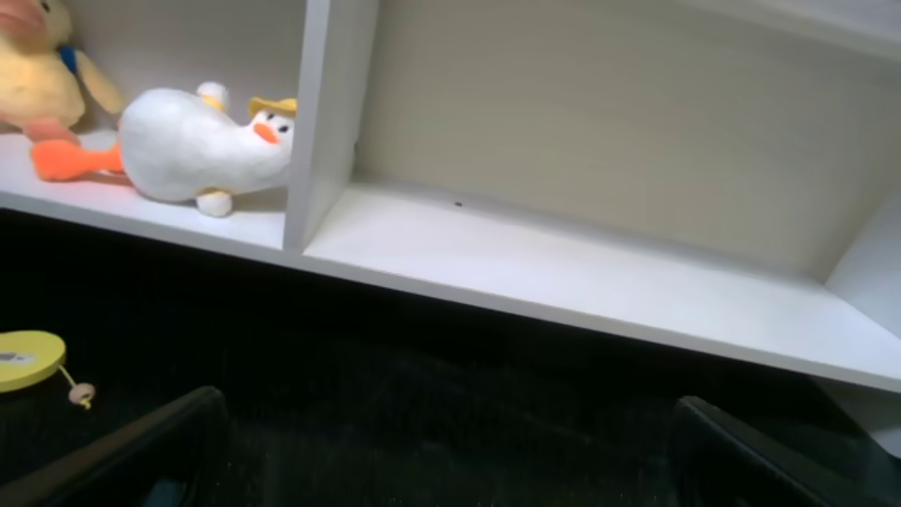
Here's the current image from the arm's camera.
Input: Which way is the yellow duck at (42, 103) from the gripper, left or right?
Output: Left
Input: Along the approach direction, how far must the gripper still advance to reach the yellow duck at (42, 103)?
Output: 292 mm
